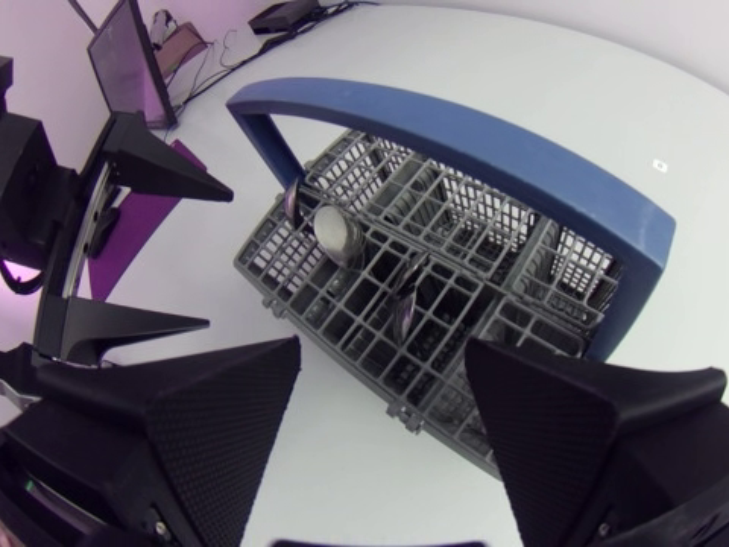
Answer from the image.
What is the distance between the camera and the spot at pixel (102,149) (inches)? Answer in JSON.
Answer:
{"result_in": 5.9}
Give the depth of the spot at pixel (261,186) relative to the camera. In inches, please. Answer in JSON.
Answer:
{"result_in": 17.9}
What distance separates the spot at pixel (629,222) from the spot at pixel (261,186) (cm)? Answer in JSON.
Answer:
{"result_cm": 45.7}
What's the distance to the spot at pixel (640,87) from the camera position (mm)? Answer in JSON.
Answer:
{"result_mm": 305}
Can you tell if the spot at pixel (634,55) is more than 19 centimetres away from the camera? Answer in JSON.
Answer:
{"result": true}
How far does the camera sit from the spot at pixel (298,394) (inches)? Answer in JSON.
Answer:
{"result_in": 11.8}
